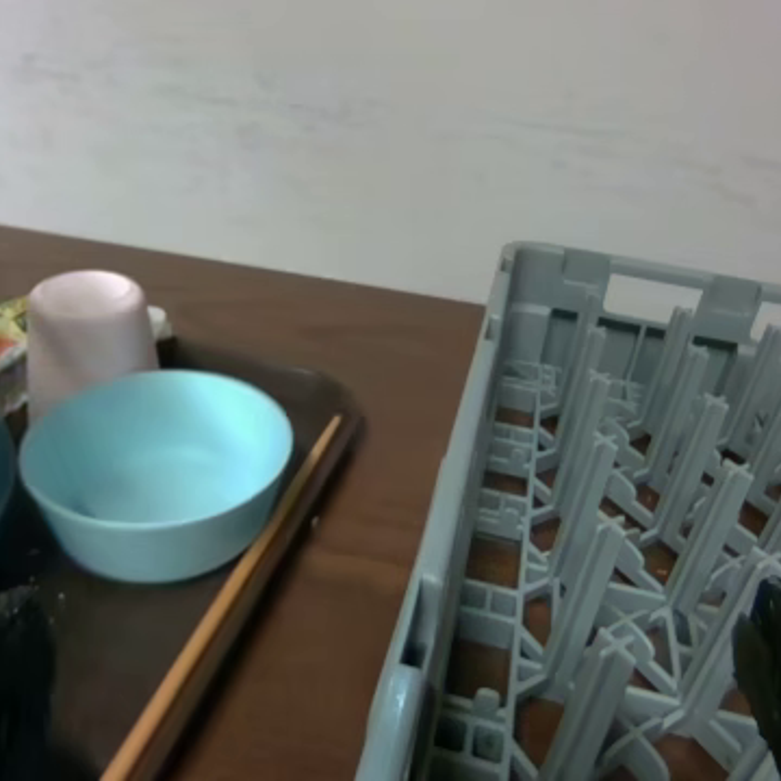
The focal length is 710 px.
(1) Teleop check: in the wrist view, should I jog up or down to line up with the thin wooden stick, and how far (centimetres)? Answer in JSON. Positive means down.
Solution: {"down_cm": 13.9}
(2) From the tips of the fingers, how far is it to the brown tray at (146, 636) (centimetres)? Answer in JSON.
Solution: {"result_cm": 21.8}
(3) How far forward until the jaws are level with the thin wooden stick (centimetres)? Answer in JSON.
Solution: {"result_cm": 9.3}
(4) How far across, left or right, is the thin wooden stick from the jaws (centimetres)? Answer in JSON. Use signs: + is right.
Solution: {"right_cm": -8.3}
(5) Is the gripper going to be short of the small bowl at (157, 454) even after moving 12 centimeters in the direction it points? Answer in JSON.
Solution: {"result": true}
(6) how much to nudge the hand left or right for the small bowl
Use centimetres. Answer in JSON. Positive means right.
Solution: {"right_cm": -12.2}
